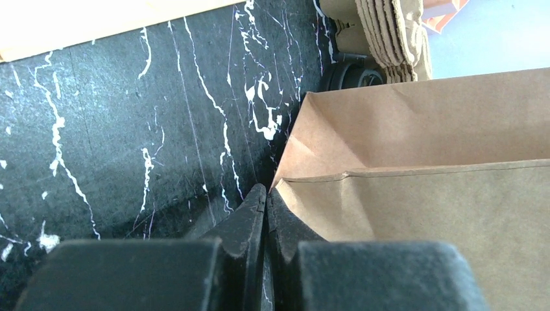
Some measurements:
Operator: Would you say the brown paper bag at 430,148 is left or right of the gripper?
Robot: right
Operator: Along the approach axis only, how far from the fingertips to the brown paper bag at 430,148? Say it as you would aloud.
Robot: five centimetres
